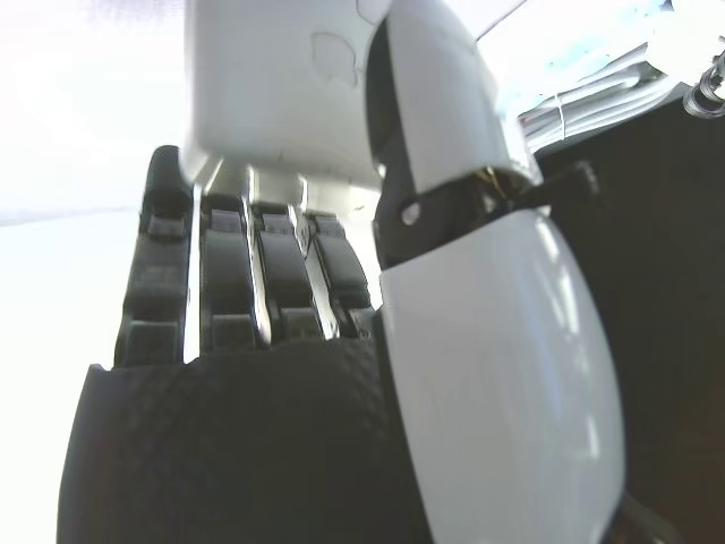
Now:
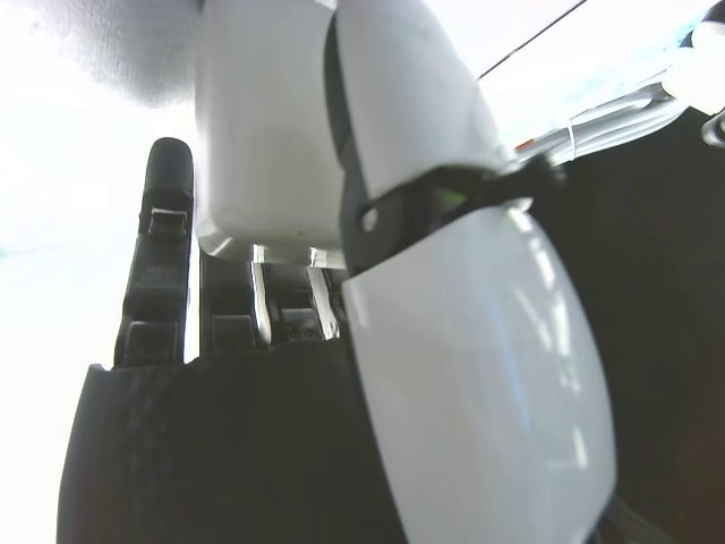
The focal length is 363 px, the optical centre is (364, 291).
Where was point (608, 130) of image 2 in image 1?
[599, 109]
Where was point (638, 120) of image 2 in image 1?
[629, 99]
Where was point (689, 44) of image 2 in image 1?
[669, 5]
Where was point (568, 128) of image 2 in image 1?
[558, 108]
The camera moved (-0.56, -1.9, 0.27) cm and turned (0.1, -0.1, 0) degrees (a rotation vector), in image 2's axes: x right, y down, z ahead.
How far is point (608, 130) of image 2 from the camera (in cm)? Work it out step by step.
Same point in image 1: (599, 109)
Lens distortion: too large to triangulate
Depth by eye: about 29.3 cm
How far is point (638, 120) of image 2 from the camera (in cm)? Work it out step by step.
Same point in image 1: (629, 99)
Lens distortion: too large to triangulate
Depth by eye: about 28.6 cm
